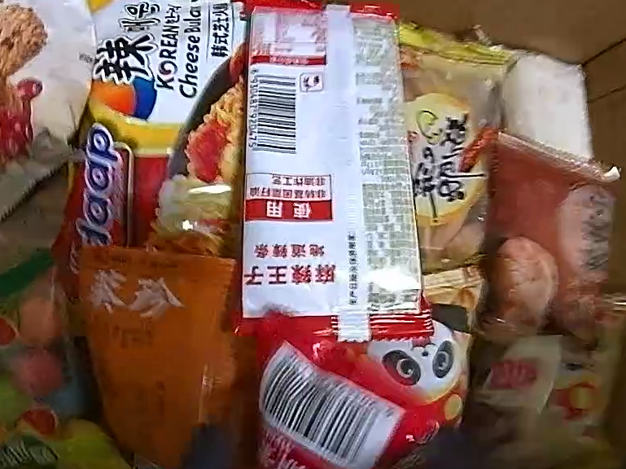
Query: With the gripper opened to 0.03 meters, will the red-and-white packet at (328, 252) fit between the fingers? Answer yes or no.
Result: No
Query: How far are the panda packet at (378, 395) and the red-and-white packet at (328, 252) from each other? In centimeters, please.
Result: Roughly 4.9 centimeters
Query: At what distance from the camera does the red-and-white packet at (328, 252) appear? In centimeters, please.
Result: Roughly 14.9 centimeters
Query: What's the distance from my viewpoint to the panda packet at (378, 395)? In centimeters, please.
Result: Roughly 16.0 centimeters
